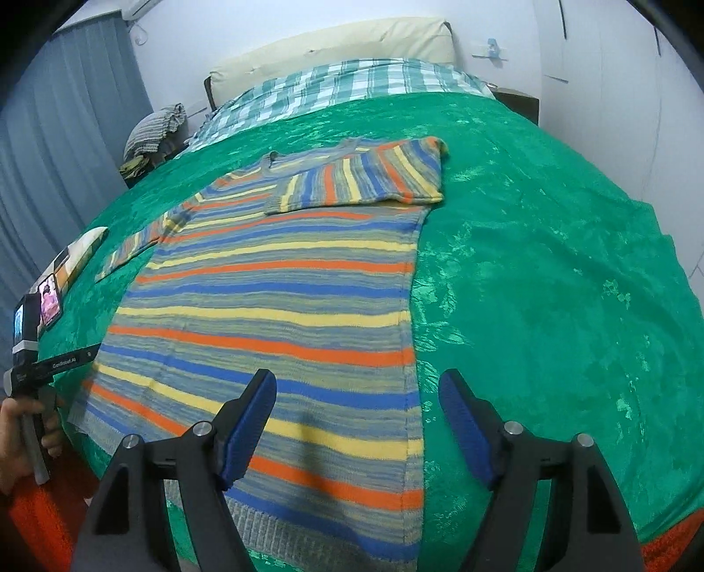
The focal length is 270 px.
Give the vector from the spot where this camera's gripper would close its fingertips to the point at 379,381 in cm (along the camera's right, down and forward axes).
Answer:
(1.4, 1.0, 2.9)

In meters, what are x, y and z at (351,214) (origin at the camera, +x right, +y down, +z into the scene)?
(-0.004, -0.093, 0.275)

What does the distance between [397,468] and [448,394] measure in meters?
0.058

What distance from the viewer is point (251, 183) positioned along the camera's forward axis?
0.414 m

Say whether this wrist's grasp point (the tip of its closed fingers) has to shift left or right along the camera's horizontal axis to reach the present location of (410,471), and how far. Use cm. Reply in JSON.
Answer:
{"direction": "right", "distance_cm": 2.8}

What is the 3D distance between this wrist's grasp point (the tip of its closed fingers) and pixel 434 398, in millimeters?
53

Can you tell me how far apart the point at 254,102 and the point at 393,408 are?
1.767m

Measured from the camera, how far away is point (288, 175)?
0.388 meters

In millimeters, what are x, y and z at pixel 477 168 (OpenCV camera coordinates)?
(157, -174, 296)

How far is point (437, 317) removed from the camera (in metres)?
0.182

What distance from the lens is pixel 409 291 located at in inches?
7.78

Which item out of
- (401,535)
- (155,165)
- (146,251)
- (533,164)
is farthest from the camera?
(155,165)

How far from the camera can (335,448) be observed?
0.137 m

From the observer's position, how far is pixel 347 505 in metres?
0.116

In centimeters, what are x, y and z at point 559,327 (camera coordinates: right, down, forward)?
(14.6, 1.7, 15.4)

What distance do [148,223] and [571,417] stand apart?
71.4 cm

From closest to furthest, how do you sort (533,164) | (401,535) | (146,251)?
1. (401,535)
2. (533,164)
3. (146,251)

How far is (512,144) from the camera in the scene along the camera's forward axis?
33.8 centimetres

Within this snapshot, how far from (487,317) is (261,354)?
0.529 ft

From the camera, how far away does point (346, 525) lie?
0.108 metres

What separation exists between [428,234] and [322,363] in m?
0.149

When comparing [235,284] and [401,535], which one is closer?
[401,535]

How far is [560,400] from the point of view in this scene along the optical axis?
126mm

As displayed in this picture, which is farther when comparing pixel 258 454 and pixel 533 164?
pixel 533 164

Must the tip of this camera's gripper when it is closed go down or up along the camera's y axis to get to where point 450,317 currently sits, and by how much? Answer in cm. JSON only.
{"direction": "up", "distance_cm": 2.7}

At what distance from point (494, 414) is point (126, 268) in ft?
1.723

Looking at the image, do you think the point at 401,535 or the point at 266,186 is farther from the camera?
the point at 266,186
